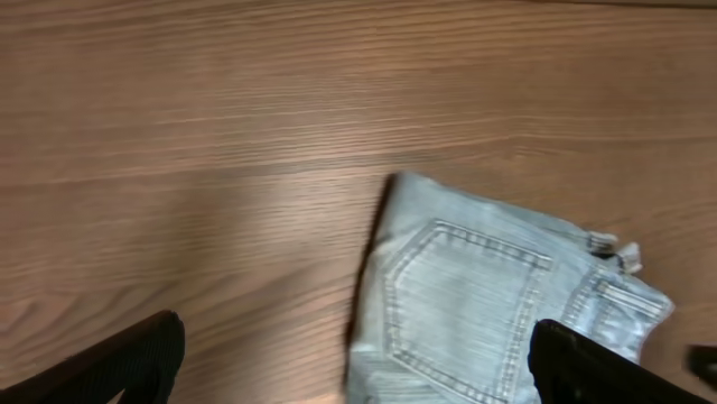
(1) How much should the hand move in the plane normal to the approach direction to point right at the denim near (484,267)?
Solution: right: 109 mm / down: 118 mm
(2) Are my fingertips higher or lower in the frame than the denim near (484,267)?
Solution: lower
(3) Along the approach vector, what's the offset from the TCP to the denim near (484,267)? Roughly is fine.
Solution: 190 mm
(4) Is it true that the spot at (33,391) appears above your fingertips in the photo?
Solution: no
